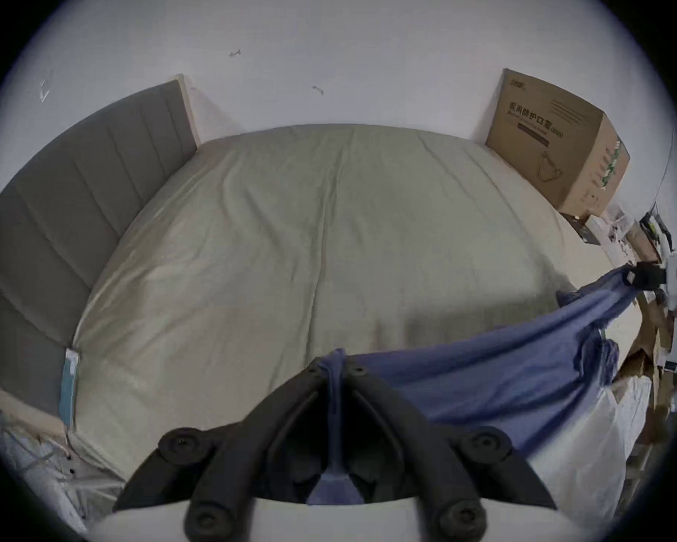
Question: How far off is pixel (407, 204) from pixel (461, 149)? In mm, please. Digits only.
Answer: 614

Question: the depth at pixel (403, 143)? In mm, please. Digits only.
Answer: 669

Question: Is pixel (407, 204) nearer the camera than pixel (154, 186) is? Write 1 for yes and 0 for no.
Answer: 1

Question: How much distance separates the camera from pixel (489, 316)? In mm, please. Digits only.
Answer: 265

Question: Can you tell me whether pixel (269, 228) or pixel (461, 149) is closer to the camera?
Answer: pixel (269, 228)

Question: What distance is pixel (163, 224) from the camera at? In mm, please. Digits only.
Answer: 382

Question: Quick check: how far is pixel (154, 186) from pixel (163, 224)? In mm, please. Digits only.
Answer: 273

